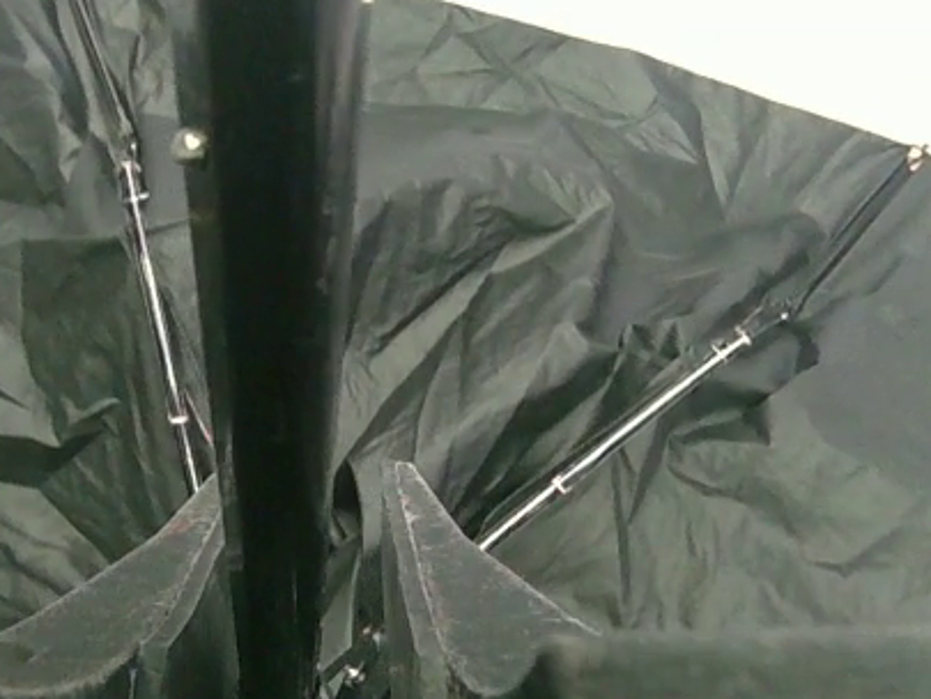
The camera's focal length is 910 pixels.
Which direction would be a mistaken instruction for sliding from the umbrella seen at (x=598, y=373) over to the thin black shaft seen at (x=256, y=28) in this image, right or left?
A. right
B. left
A

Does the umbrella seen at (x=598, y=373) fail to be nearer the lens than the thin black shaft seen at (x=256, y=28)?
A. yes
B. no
A

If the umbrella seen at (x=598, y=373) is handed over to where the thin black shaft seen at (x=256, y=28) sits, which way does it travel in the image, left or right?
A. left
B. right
A

